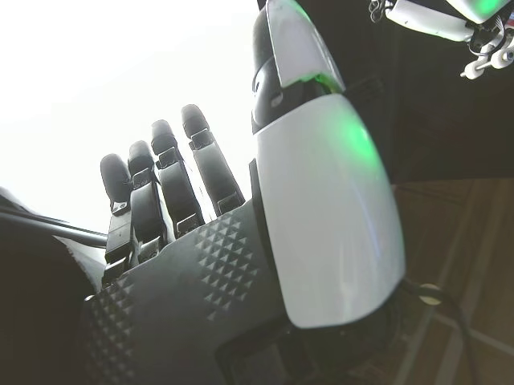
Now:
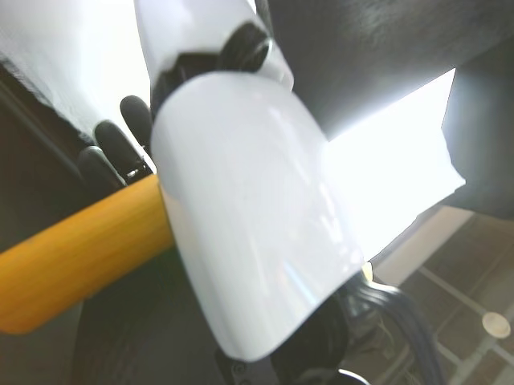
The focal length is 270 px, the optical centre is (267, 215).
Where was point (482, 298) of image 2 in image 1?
[415, 275]
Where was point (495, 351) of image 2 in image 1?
[436, 318]
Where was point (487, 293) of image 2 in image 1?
[418, 269]
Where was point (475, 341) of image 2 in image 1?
[418, 315]
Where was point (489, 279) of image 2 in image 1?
[416, 256]
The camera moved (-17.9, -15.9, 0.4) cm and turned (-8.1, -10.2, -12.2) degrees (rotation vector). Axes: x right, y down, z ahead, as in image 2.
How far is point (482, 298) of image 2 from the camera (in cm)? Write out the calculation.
Same point in image 1: (415, 275)
Lens distortion: too large to triangulate
Depth ≈ 206.9 cm
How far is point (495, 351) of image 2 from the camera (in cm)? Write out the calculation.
Same point in image 1: (436, 318)
Lens distortion: too large to triangulate
Depth ≈ 184.1 cm
